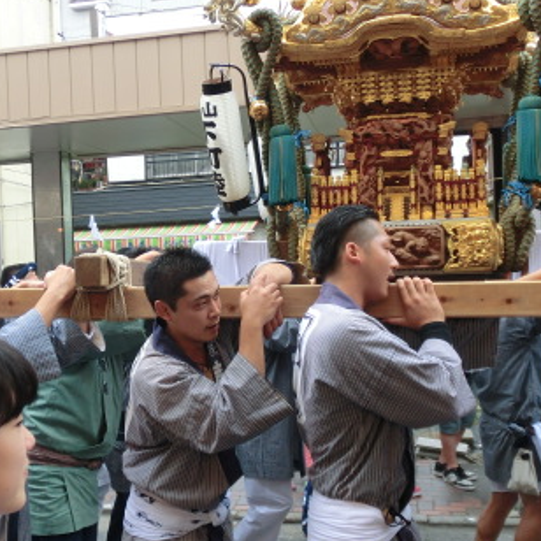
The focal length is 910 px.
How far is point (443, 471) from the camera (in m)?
6.127
